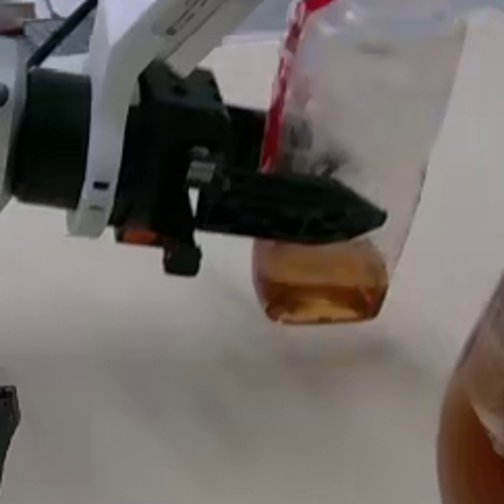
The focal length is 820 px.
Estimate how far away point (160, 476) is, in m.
0.322
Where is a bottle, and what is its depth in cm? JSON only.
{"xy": [372, 54], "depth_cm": 28.4}
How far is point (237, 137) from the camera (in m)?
0.310
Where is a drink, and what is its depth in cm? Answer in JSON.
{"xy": [330, 283], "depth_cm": 36.0}
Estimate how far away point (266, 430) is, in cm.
34.5
